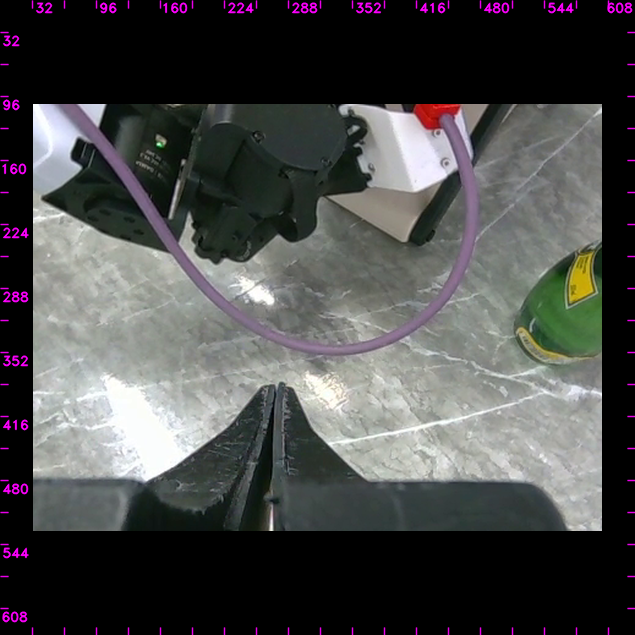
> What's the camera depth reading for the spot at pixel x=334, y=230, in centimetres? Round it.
The spot at pixel x=334, y=230 appears at a camera distance of 46 cm.
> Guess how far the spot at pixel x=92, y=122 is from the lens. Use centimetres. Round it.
Along the camera's viewing axis, the spot at pixel x=92, y=122 is 24 cm out.
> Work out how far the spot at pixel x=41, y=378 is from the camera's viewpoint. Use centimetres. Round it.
The camera is separated from the spot at pixel x=41, y=378 by 42 cm.
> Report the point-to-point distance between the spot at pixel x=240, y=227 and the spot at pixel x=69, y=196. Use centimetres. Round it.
The Euclidean distance from the spot at pixel x=240, y=227 to the spot at pixel x=69, y=196 measures 10 cm.
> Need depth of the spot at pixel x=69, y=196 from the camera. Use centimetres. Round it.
Along the camera's viewing axis, the spot at pixel x=69, y=196 is 27 cm out.
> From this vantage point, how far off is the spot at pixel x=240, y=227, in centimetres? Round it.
In camera coordinates, the spot at pixel x=240, y=227 has a depth of 29 cm.
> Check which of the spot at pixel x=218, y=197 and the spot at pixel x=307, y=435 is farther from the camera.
Comparing how far the spot at pixel x=218, y=197 and the spot at pixel x=307, y=435 are from the camera, the farther is the spot at pixel x=218, y=197.
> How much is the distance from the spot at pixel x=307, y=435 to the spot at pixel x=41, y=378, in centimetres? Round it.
The distance of the spot at pixel x=307, y=435 from the spot at pixel x=41, y=378 is about 40 cm.
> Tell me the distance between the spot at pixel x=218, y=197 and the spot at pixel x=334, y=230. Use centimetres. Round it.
A straight line from the spot at pixel x=218, y=197 to the spot at pixel x=334, y=230 would be 20 cm long.
